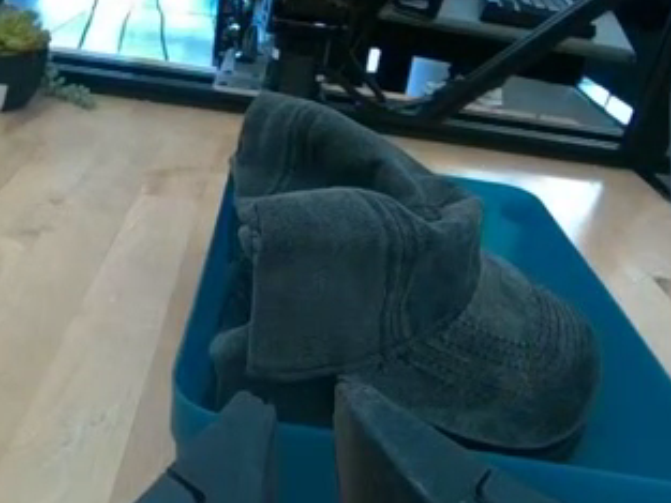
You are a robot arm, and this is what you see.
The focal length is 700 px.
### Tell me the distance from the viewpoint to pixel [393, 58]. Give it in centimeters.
About 113.0 cm.

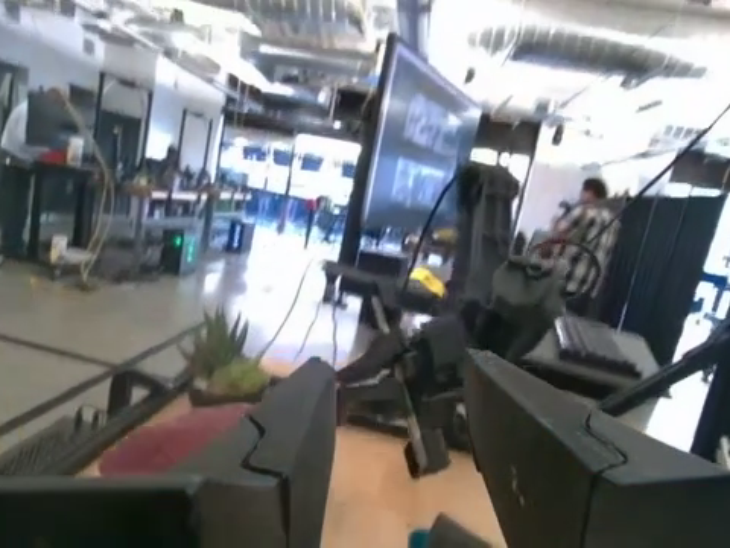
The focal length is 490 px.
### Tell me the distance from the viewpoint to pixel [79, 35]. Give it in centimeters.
About 494.8 cm.

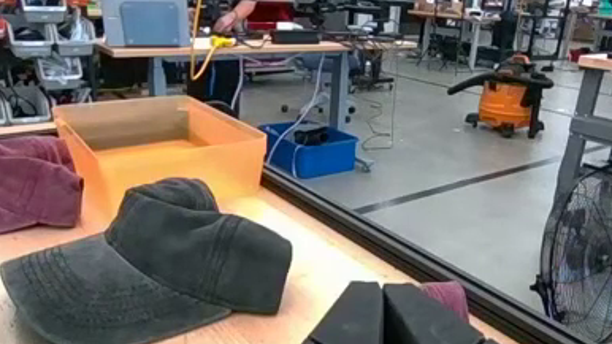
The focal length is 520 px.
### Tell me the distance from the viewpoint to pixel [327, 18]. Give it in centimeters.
About 345.0 cm.

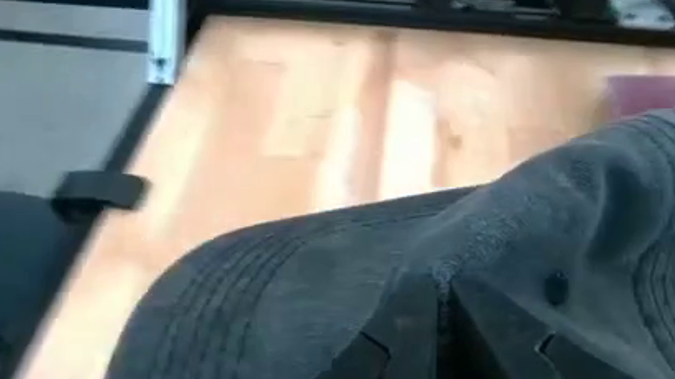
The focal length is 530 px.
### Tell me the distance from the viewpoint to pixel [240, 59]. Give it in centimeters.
About 46.5 cm.

